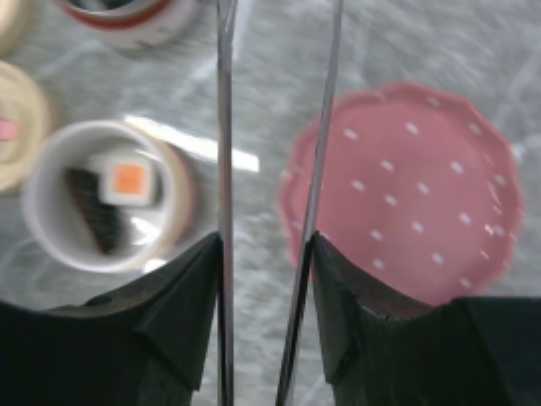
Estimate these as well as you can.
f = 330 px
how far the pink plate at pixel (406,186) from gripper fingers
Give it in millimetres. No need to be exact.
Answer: 176 millimeters
